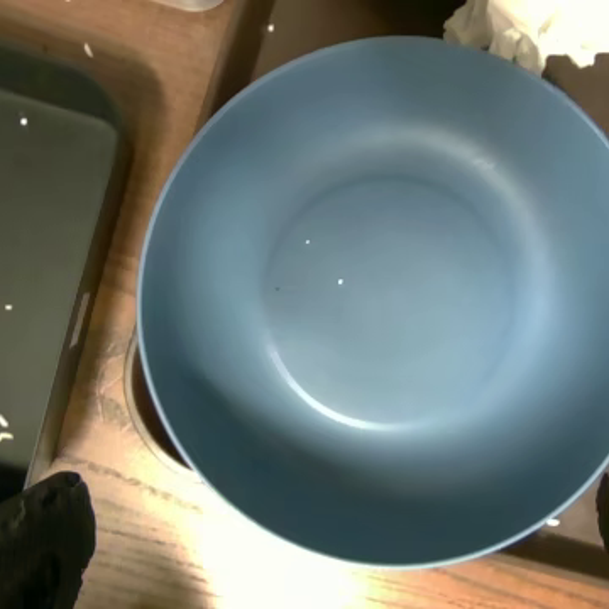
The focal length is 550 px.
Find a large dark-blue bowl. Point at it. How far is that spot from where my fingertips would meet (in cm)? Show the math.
Where the fingertips would meet: at (337, 499), depth ≈ 9.5 cm
Large dark-blue bowl: at (400, 286), depth ≈ 25.2 cm
Ahead = object depth - fingertip depth = 25.2 - 9.5 = 15.7 cm
Right of the fingertips ≈ 2.7 cm
Down from the fingertips ≈ -4.2 cm
Distance = sqrt(ahead^2 + right^2 + down^2) = sqrt(15.7^2 + 2.7^2 + (-4.2)^2) = 16.5 cm
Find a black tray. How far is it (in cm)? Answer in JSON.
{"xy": [39, 193], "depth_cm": 23.6}
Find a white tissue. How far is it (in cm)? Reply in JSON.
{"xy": [532, 31], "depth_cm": 23.5}
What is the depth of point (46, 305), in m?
0.238
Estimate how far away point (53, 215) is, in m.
0.237
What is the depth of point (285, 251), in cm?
24.5
